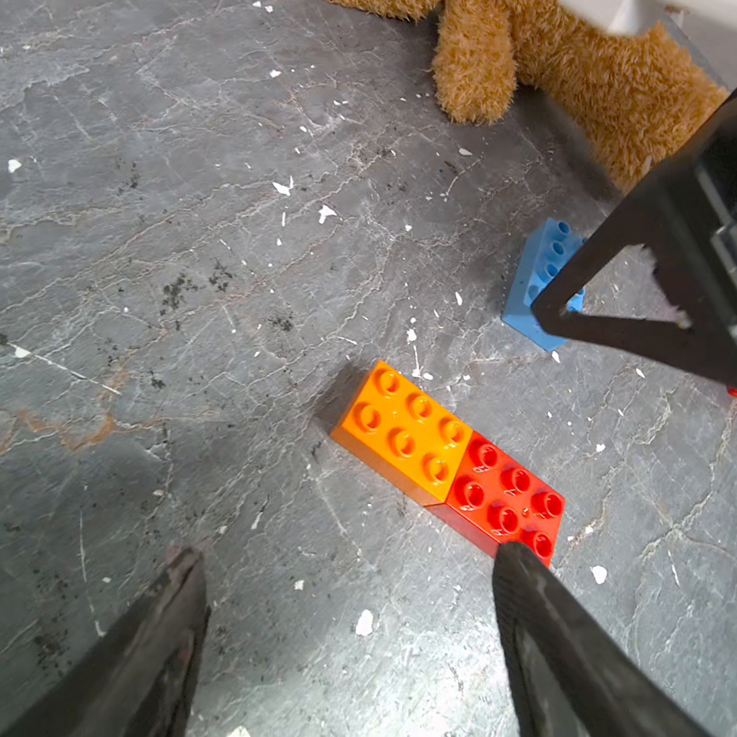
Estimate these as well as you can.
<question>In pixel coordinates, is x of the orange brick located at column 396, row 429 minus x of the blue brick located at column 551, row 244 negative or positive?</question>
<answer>negative</answer>
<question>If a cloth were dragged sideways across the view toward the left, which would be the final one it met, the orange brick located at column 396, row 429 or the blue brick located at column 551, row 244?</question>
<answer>the orange brick</answer>
